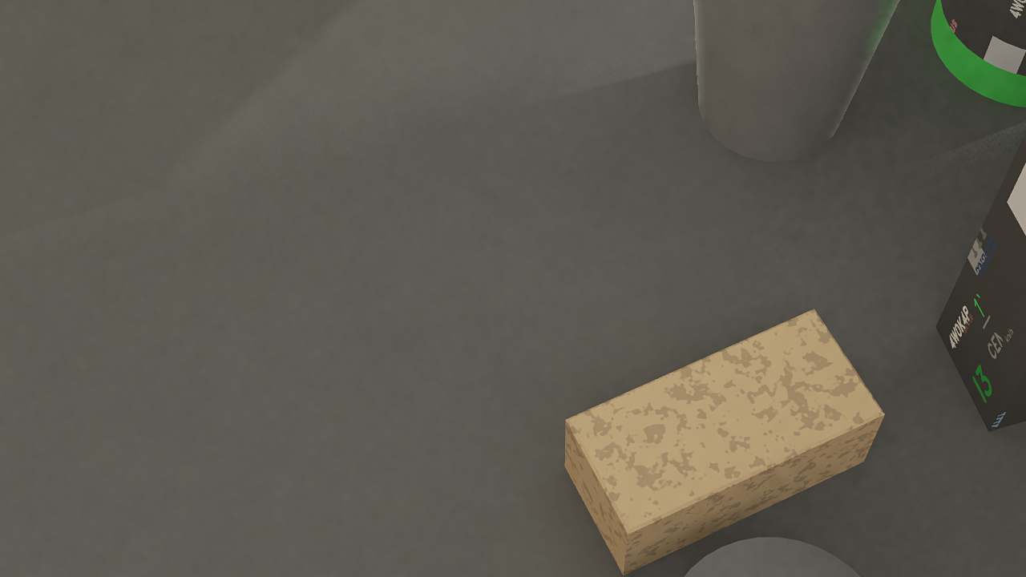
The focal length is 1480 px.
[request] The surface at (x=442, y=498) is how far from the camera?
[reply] 0.410m
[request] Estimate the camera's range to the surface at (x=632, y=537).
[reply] 0.374m
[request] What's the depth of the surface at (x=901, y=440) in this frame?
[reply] 0.416m
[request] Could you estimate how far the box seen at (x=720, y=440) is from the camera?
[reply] 0.382m
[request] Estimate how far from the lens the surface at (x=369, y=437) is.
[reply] 0.420m
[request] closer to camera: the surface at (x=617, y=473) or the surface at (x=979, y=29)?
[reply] the surface at (x=617, y=473)
